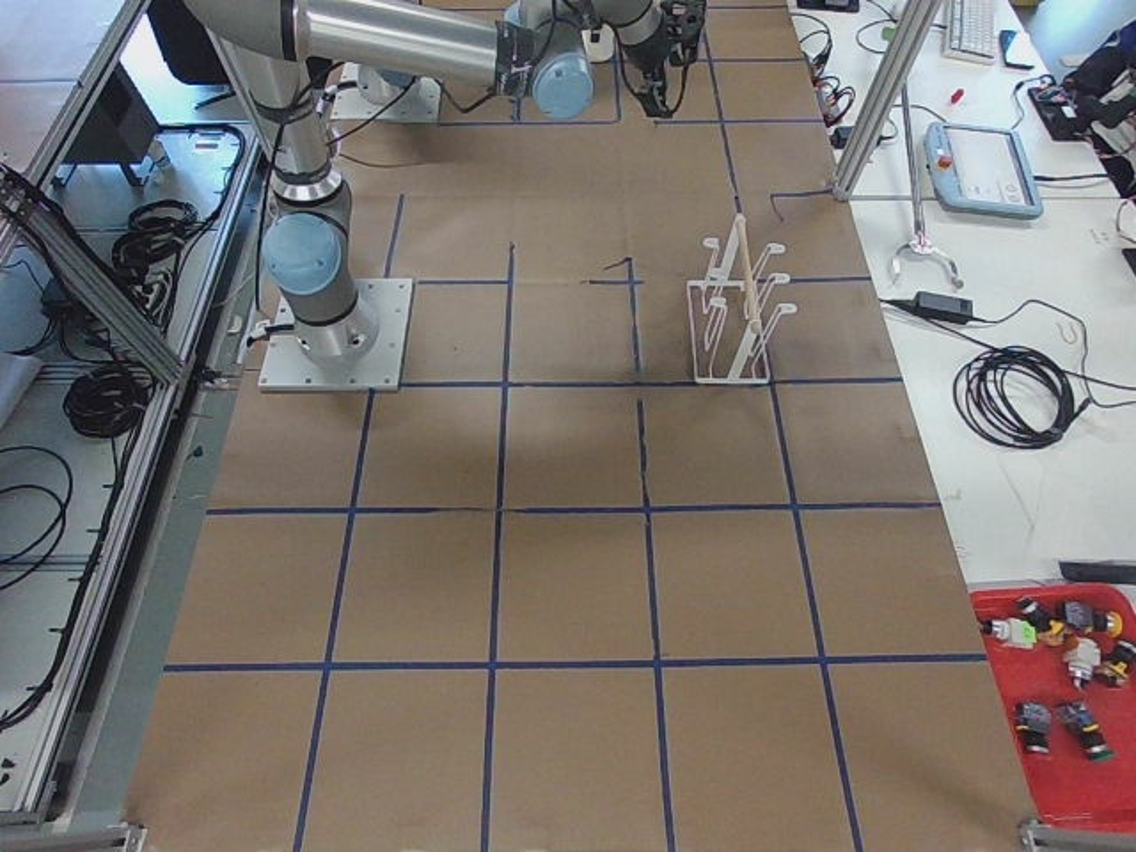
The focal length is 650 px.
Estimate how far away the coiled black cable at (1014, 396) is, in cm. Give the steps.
Real span ~ 21.1 cm
Opposite edges: (955, 396), (1074, 396)
Apparent span = 1074 - 955 = 119 px
Distance = focal length * real span / apparent span = 650 * 21.1 / 119 = 115.3 cm
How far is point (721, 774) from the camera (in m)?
0.873
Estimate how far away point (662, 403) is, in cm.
115.6
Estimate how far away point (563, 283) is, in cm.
129.6
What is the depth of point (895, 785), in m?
0.865
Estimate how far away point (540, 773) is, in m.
0.877
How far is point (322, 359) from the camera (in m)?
1.189
